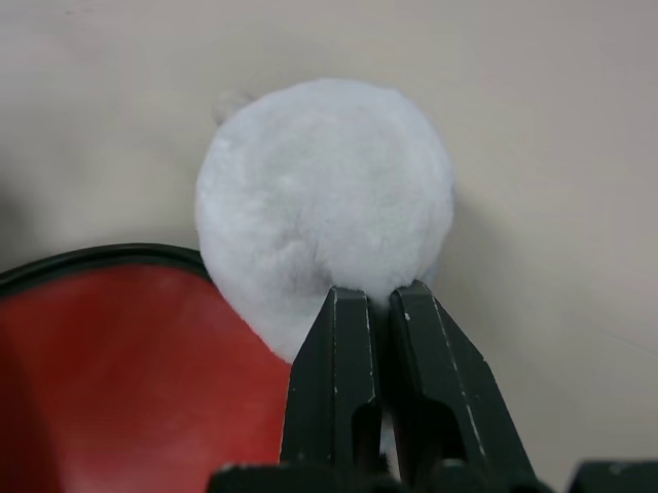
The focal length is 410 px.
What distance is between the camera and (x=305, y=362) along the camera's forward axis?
68 millimetres

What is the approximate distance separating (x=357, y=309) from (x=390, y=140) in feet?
0.14

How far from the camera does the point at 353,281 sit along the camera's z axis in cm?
8.7

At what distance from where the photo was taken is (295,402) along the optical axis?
0.204 feet

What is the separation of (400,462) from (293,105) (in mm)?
82

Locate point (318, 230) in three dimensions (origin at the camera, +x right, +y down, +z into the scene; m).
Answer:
(-0.001, -0.003, 0.090)

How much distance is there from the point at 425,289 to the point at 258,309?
0.04 metres

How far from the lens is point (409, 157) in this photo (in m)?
0.09

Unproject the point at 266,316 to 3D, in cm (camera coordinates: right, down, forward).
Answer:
(-1.4, 1.7, 9.7)

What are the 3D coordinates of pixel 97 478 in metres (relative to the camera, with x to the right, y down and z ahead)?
(-0.073, 0.075, 0.129)

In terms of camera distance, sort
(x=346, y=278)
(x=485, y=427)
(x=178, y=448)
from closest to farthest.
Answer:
(x=485, y=427)
(x=346, y=278)
(x=178, y=448)

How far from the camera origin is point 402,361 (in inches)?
2.68

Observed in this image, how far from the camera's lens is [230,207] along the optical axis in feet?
0.31

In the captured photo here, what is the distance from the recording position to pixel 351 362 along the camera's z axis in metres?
0.06

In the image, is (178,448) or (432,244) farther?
(178,448)

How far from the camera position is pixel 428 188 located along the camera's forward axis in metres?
0.09

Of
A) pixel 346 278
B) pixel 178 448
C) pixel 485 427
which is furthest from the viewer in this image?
pixel 178 448

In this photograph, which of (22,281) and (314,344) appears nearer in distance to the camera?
(314,344)

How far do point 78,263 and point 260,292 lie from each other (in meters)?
0.10

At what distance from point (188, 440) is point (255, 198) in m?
0.09

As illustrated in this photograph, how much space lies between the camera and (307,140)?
95mm

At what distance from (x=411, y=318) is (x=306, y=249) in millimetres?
29

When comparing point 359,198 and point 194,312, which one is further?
point 194,312
